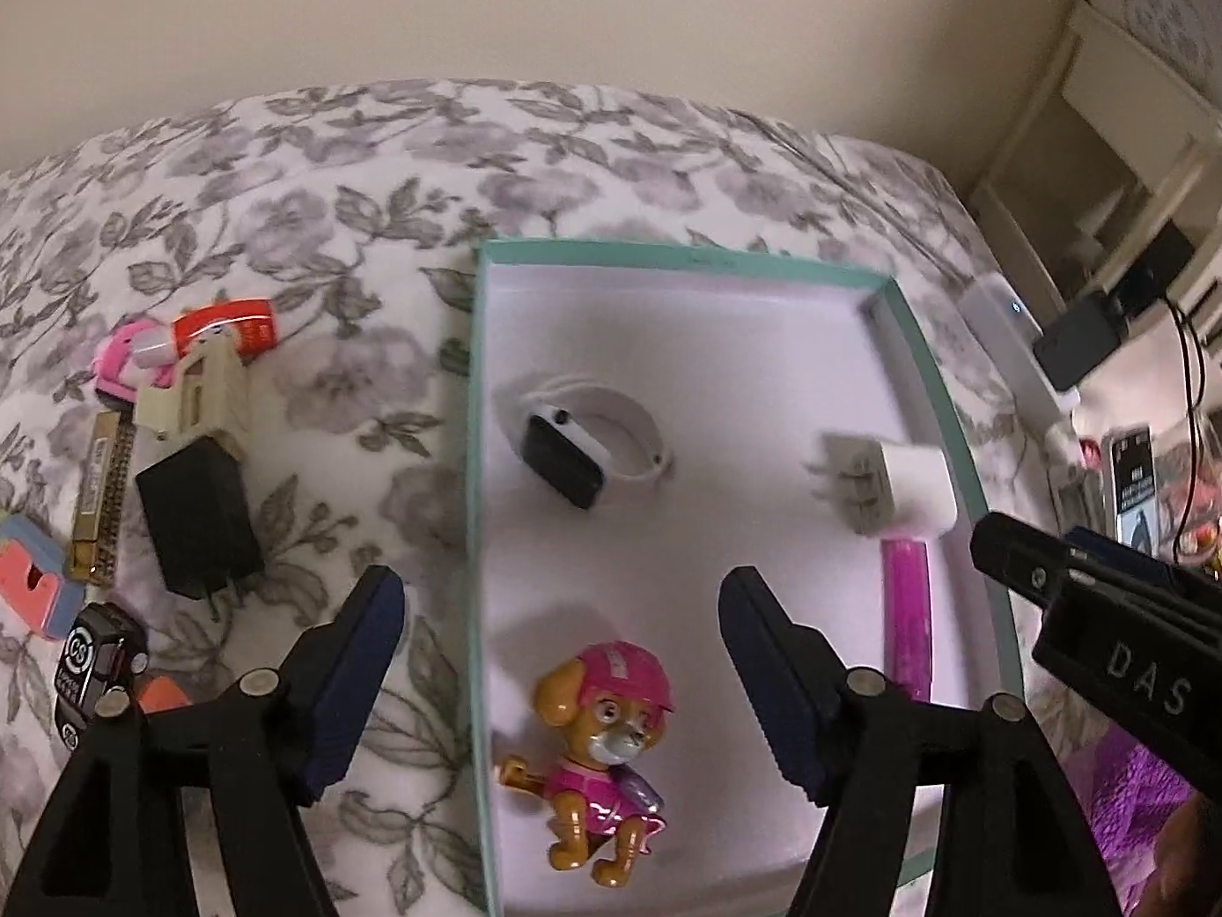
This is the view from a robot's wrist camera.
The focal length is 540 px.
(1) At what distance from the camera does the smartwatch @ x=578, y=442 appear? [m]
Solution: Approximately 0.188 metres.
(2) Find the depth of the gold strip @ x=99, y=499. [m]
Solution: Approximately 0.174 metres.
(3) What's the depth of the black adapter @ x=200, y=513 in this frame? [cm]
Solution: Approximately 17.1 centimetres.
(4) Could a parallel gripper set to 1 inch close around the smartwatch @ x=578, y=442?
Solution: No.
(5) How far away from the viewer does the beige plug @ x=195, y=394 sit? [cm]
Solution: Approximately 19.8 centimetres.
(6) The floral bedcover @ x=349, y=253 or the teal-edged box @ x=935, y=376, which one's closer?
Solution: The teal-edged box.
